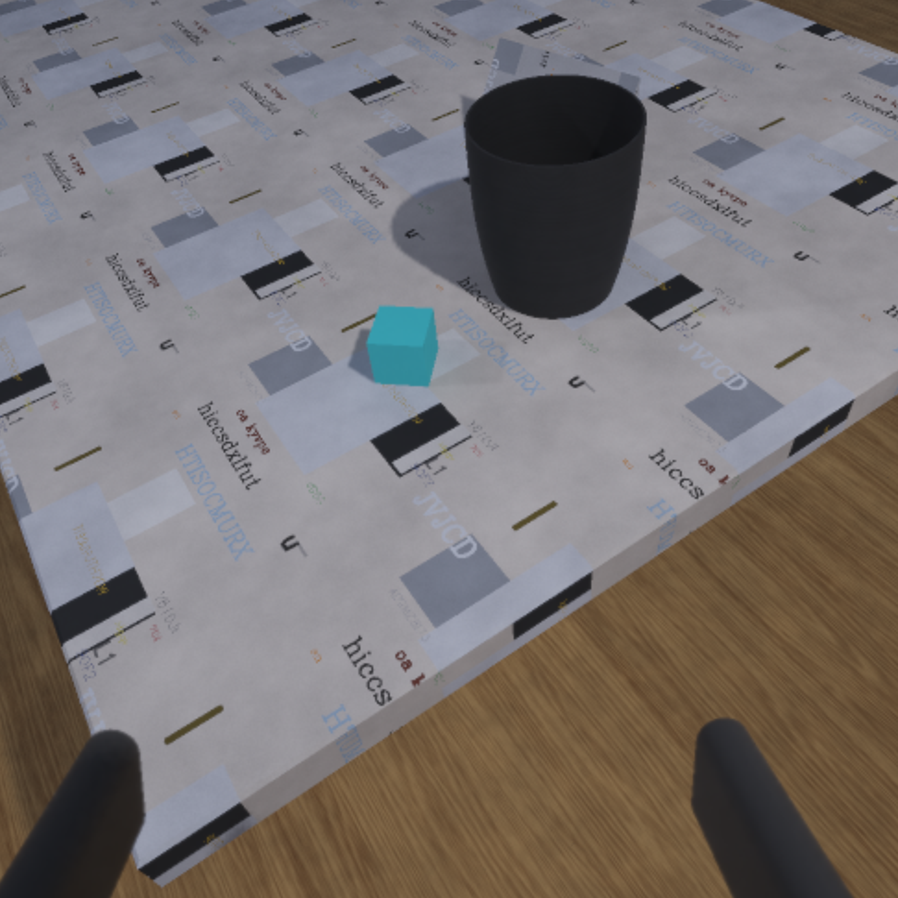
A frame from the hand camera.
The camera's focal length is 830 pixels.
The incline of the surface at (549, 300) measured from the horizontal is 79°.
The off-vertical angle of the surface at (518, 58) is 33°.
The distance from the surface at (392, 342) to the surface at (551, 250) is 9.4 centimeters.
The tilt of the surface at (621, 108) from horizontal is 90°.
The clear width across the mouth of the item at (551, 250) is 8.9 centimeters.
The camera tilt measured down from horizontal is 50°.
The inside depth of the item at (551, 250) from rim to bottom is 9.7 centimeters.
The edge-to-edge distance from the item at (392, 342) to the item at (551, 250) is 4.5 centimeters.
